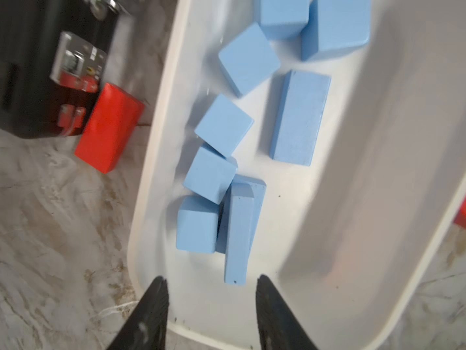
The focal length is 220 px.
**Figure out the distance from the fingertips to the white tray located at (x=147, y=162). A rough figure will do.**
7 centimetres

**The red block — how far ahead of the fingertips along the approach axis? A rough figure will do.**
10 centimetres

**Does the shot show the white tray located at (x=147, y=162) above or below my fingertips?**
above

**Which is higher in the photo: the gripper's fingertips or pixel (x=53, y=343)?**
the gripper's fingertips

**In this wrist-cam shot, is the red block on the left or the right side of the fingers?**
left

